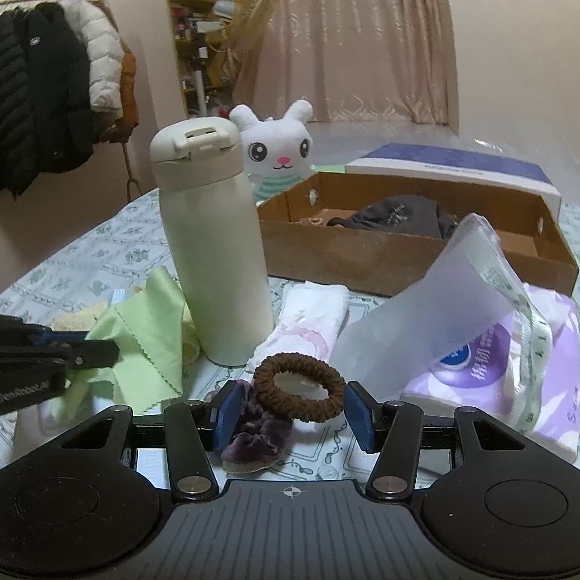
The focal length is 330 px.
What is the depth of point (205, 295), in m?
0.23
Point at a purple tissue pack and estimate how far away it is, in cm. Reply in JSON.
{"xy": [493, 370], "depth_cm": 13.4}
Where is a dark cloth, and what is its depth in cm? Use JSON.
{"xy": [399, 214], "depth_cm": 37.8}
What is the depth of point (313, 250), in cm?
31.4
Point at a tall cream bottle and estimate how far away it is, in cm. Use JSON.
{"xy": [217, 246], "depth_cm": 20.9}
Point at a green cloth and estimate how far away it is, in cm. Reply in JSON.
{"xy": [145, 330], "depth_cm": 21.9}
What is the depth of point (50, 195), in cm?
112.6
